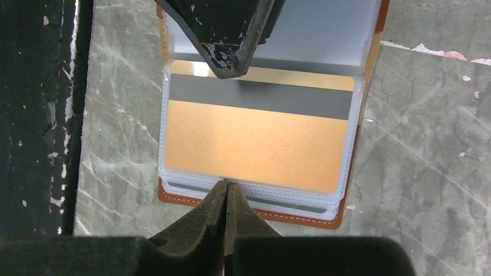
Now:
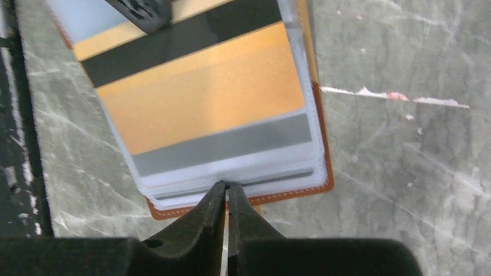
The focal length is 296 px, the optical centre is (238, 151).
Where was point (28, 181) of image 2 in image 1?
[66, 118]
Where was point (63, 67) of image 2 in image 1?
[128, 3]
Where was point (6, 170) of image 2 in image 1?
[48, 105]
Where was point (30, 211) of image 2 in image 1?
[61, 150]
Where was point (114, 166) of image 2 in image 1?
[156, 108]
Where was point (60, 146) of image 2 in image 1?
[107, 82]
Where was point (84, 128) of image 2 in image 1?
[135, 65]
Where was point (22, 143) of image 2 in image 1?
[71, 75]
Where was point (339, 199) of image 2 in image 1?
[384, 164]
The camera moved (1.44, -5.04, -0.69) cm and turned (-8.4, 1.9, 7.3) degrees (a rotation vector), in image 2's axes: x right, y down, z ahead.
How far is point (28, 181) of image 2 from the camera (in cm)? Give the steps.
Match in image 1: (66, 118)
Lens distortion: small
Without the rotation = (66, 118) rotated by (8.4, -1.9, -7.3) degrees = (43, 96)
Shift in y = 96 − 181 = -85 px
Pixels from centre = 96 − 151 = -55 px
Depth = (focal length × move down − pixels from centre × move ahead) ÷ shift = (296 × (-5.04) − (-55) × (-0.69)) ÷ (-85) = (-1491.84 − 37.95) ÷ (-85) = -1529.79 ÷ (-85) = 18.0 cm
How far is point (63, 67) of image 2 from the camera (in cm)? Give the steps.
Match in image 1: (128, 3)
Lens distortion: small
Without the rotation = (128, 3) rotated by (8.4, -1.9, -7.3) degrees = (84, -41)
Shift in y = -41 − 67 = -108 px
Pixels from centre = -41 − 151 = -192 px
Depth = (focal length × move down − pixels from centre × move ahead) ÷ shift = (296 × (-5.04) − (-192) × (-0.69)) ÷ (-108) = (-1491.84 − 132.48) ÷ (-108) = -1624.32 ÷ (-108) = 15.0 cm
